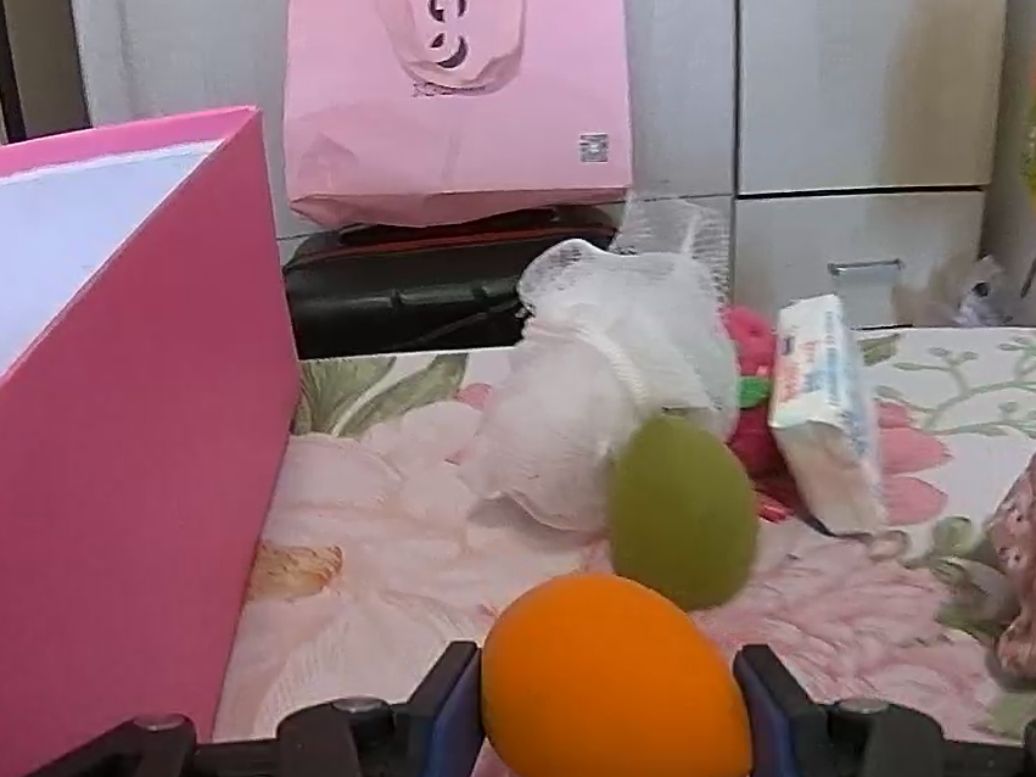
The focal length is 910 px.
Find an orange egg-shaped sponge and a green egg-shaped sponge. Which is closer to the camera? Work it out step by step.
Orange egg-shaped sponge: at (611, 694), depth ≈ 12.9 cm
Green egg-shaped sponge: at (684, 512), depth ≈ 22.6 cm
Compare the depths: 12.9 < 22.6
Answer: orange egg-shaped sponge
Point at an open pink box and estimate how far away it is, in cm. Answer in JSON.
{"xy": [21, 457], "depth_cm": 12.1}
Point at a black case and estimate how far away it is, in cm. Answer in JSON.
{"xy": [410, 286], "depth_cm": 78.0}
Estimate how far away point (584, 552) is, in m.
0.26
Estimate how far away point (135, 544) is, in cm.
16.5
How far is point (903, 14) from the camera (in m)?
0.92
